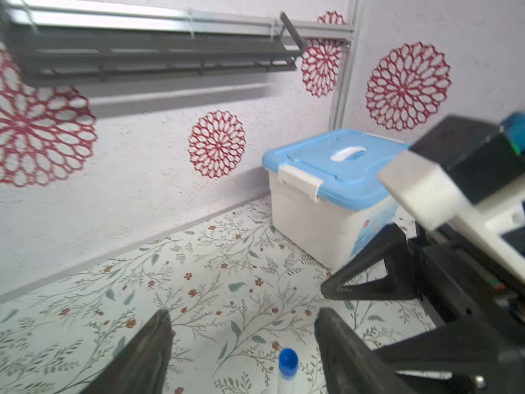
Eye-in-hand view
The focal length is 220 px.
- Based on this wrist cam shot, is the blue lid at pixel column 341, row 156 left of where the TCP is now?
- no
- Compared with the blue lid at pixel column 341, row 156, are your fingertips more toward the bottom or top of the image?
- bottom
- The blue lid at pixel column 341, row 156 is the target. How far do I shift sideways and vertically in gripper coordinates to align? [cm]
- right: 20.4 cm, then down: 5.2 cm
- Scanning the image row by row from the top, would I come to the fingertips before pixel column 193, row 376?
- yes
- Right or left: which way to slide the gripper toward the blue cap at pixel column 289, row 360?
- right
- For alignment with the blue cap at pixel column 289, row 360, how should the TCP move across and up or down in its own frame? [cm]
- right: 3.4 cm, then down: 10.0 cm
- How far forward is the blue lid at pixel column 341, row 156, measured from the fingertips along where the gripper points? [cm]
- 38.4 cm
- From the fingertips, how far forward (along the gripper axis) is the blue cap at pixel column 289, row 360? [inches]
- 1.5 in
